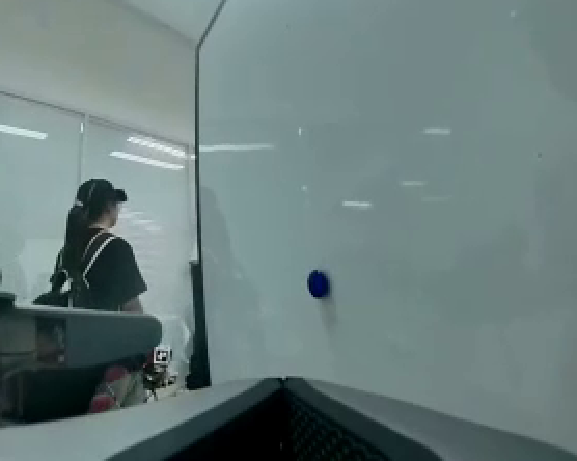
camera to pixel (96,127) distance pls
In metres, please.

2.257

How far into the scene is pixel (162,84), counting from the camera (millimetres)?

2699

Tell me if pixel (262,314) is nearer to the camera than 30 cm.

no

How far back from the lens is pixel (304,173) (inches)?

14.0

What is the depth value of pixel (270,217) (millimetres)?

423

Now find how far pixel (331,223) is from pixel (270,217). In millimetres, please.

126

